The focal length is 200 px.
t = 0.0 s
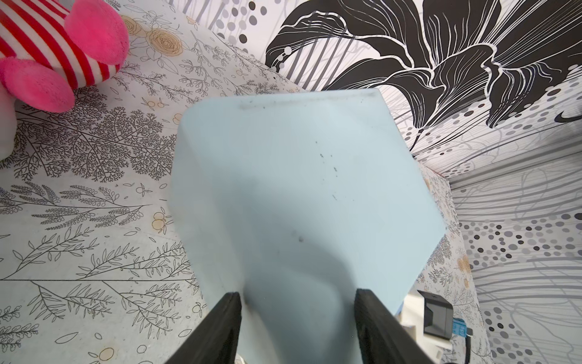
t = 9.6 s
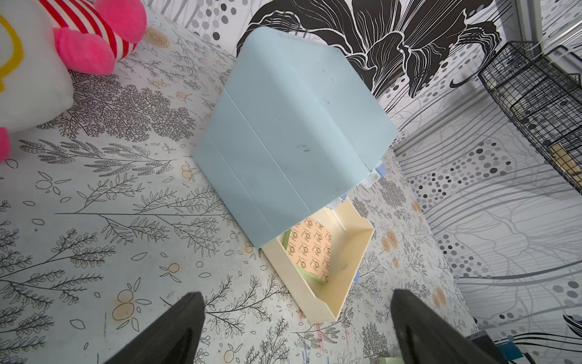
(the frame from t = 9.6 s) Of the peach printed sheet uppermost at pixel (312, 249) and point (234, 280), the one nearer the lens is point (234, 280).
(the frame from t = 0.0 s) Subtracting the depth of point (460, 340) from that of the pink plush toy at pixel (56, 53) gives -269 mm.
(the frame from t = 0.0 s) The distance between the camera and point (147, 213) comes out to 202 mm.
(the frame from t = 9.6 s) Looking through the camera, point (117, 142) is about 210 mm away.
